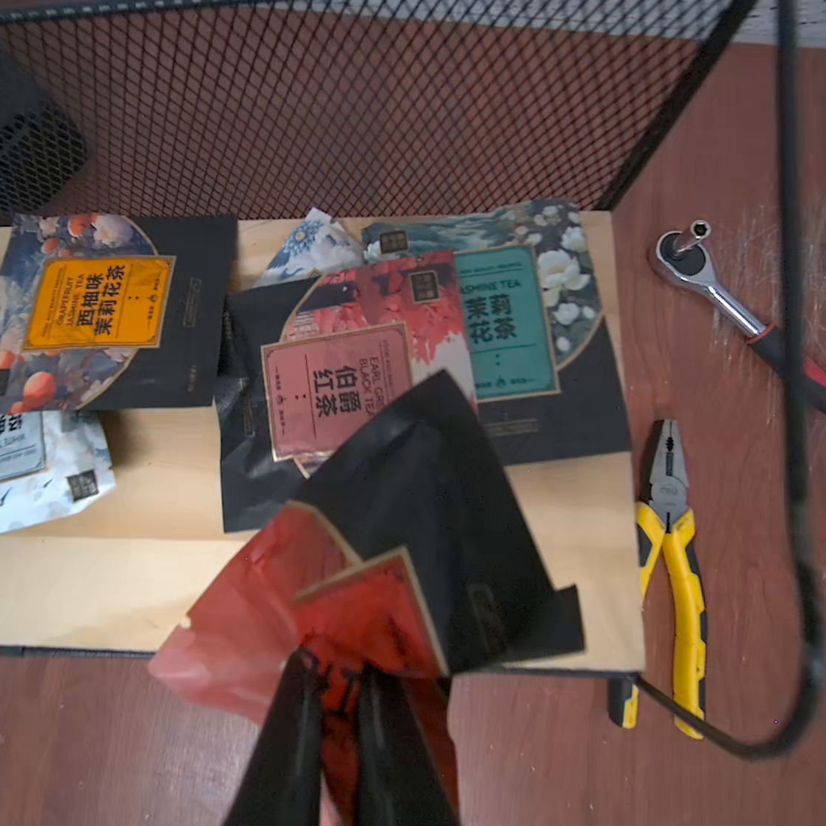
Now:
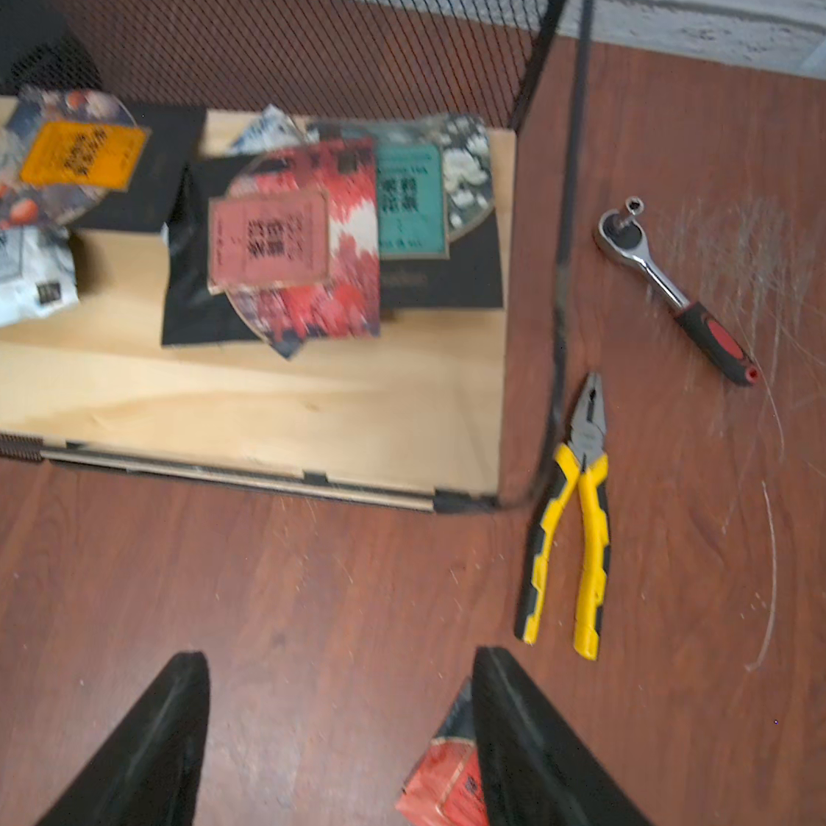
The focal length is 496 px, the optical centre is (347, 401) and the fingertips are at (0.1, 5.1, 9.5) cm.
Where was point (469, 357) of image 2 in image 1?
[590, 500]
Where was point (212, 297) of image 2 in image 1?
[279, 467]
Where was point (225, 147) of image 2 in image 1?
[265, 267]
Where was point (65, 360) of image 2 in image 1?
[109, 550]
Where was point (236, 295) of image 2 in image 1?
[308, 463]
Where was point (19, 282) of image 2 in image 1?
[45, 475]
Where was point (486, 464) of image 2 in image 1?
[632, 642]
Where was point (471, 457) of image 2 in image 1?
[612, 634]
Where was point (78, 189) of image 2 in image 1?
[100, 352]
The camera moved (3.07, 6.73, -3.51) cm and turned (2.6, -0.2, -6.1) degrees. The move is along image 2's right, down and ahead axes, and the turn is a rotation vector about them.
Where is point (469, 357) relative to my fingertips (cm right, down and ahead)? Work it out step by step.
Same point in image 1: (590, 500)
Lens distortion: small
With the camera's turn undone = (590, 500) rotated by (-2.6, 0.2, 6.1) degrees = (582, 550)
Disparity in y = 550 - 357 = 193 px
Pixels from centre = 550 - 401 = 149 px
Depth = (focal length × move down - pixels from centre × move ahead) / disparity = (496 × 6.73 - 149 × (-3.51)) / 193 = (3338.08 - (-522.99)) / 193 = 3861.07 / 193 = 20.0 cm
Right of the camera = (x - centre x) × depth / focal length = (469 - 347) × 20.0 / 496 = 4.9 cm
Down from the camera = (y - centre y) × depth / focal length = (357 - 401) × 20.0 / 496 = -1.8 cm
Offset = (right, down, depth) - fingertips = (4.9, -1.8, 20.0) - (0.1, 5.1, 9.5) = (4.8, -6.9, 10.5) cm
Between the fingers? no
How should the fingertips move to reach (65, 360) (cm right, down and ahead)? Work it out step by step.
Same point in image 1: (109, 550)
Lens distortion: small
With the camera's turn undone = (109, 550) rotated by (-2.6, 0.2, 6.1) degrees = (92, 548)
Disparity in y = 548 - 360 = 188 px
Pixels from centre = 548 - 401 = 147 px
Depth = (focal length × move down - pixels from centre × move ahead) / disparity = (496 × 6.73 - 147 × (-3.51)) / 188 = (3338.08 - (-515.97)) / 188 = 3854.05 / 188 = 20.5 cm
Right of the camera = (x - centre x) × depth / focal length = (65 - 347) × 20.5 / 496 = -11.7 cm
Down from the camera = (y - centre y) × depth / focal length = (360 - 401) × 20.5 / 496 = -1.7 cm
Offset = (right, down, depth) - fingertips = (-11.7, -1.7, 20.5) - (0.1, 5.1, 9.5) = (-11.8, -6.8, 11.0) cm
Between the fingers? no
